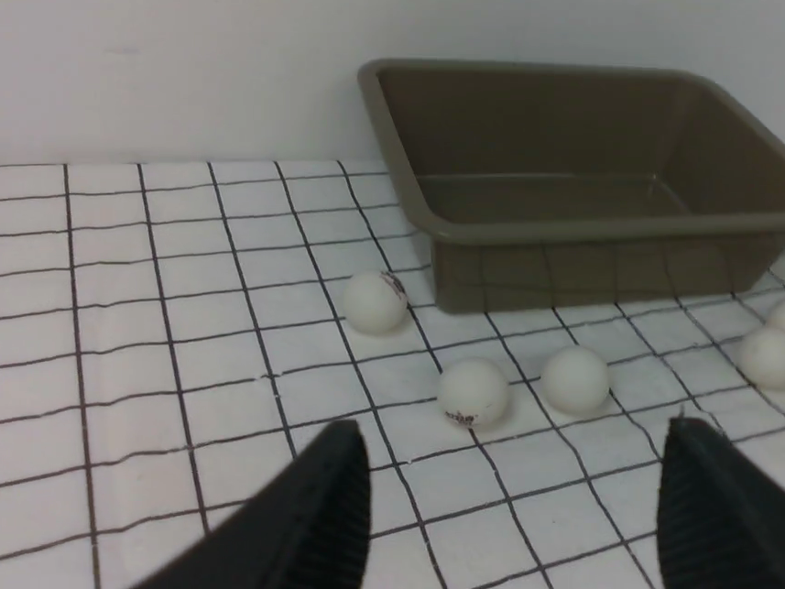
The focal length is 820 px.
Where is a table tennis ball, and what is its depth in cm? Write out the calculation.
Position in the image: (371, 299)
Edges: (341, 303), (407, 303)
Size in pixels = 407 - 341 = 66 px
Physical size: about 4.1 cm
Distance from the camera = focal length * physical size / size in pixels = 820 * 4.1 / 66 = 50.9 cm
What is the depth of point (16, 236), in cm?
52.6
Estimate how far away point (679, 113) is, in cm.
70.4
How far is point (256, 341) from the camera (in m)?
0.492
